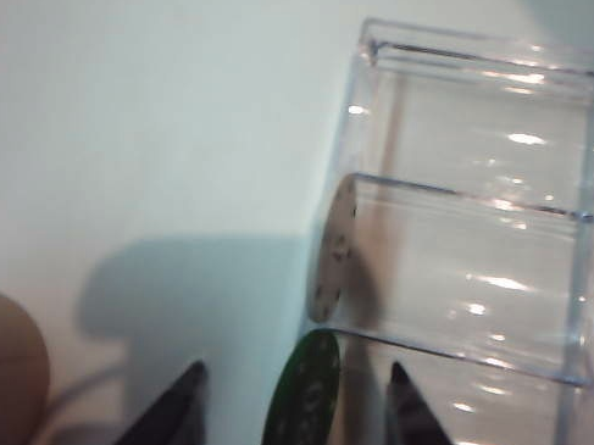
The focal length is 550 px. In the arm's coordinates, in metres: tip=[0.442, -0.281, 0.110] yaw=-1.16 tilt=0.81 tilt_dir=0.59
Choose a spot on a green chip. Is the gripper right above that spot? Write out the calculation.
Green chip: at (303, 405)
Going straight down, the gripper lands at: (346, 365)
Offset right in the image ≈ -0.008 m
Offset up in the image ≈ -0.008 m
Image right, in the arm's axes = (cos(yaw), sin(yaw)) = (cos(-1.16), sin(-1.16)) = (0.399, -0.917)
Image up, in the arm's axes = (-sin(yaw), cos(yaw)) = (0.917, 0.399)
Move = offset right × image right + offset up × image up = -0.008 × (0.399, -0.917) + (-0.008) × (0.917, 0.399) = (-0.011, 0.004) m
New position = tip + move = (0.442, -0.281) + (-0.011, 0.004) = (0.431, -0.277) m
Distance to move = √((-0.011)² + 0.004²) = 0.012 m
Lined up (within 0.02 m)? 0.012 < 0.02, so yes
